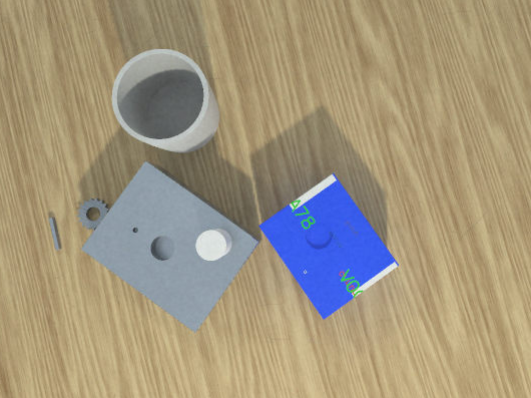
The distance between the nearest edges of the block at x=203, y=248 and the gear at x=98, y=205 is 0.7 centimeters.
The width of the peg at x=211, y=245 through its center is 2.6 centimeters.
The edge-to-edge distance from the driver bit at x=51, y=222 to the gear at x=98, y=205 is 2.4 centimeters.
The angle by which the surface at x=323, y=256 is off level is 0°.
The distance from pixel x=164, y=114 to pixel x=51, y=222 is 15.7 centimeters.
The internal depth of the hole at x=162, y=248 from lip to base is 1.7 centimeters.
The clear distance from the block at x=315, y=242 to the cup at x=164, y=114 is 9.8 centimeters.
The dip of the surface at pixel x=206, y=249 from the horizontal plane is 0°.
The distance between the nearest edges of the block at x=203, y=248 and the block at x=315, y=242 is 0.8 centimeters.
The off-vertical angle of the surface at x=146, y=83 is 2°.
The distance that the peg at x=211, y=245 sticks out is 4.4 centimeters.
